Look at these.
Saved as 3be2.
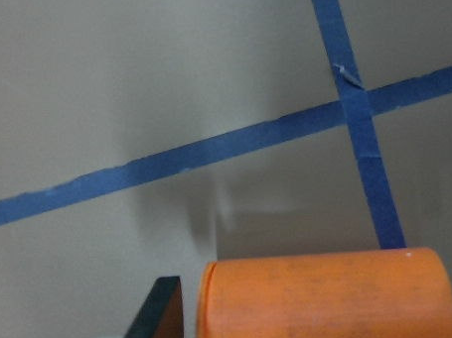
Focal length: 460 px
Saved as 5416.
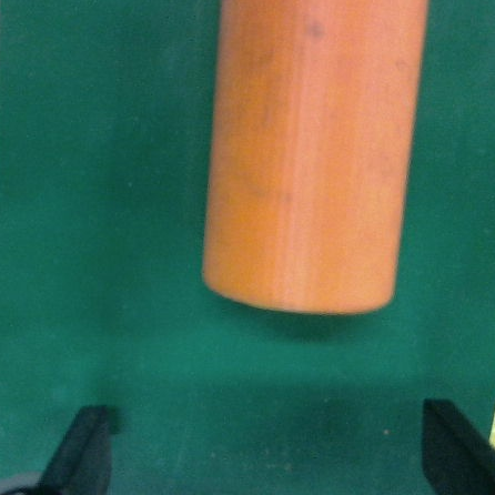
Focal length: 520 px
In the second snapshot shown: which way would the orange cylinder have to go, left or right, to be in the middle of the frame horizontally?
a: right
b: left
b: left
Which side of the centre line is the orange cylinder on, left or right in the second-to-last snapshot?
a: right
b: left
a: right
